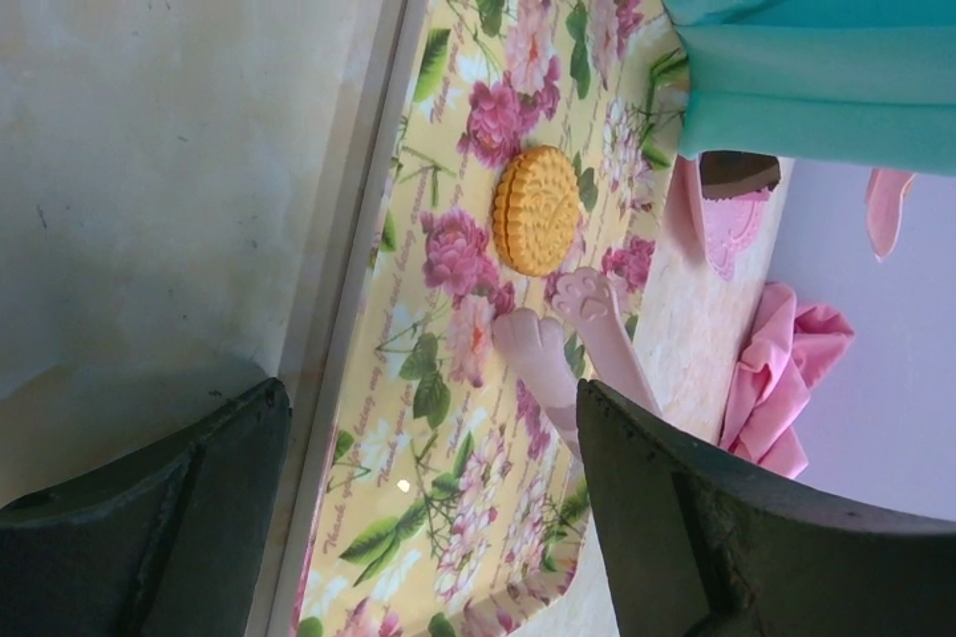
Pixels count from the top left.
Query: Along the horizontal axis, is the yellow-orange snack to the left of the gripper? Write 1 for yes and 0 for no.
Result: 0
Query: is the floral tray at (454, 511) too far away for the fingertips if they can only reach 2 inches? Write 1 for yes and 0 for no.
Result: 1
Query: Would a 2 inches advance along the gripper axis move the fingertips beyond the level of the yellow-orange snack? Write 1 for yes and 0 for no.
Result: 0
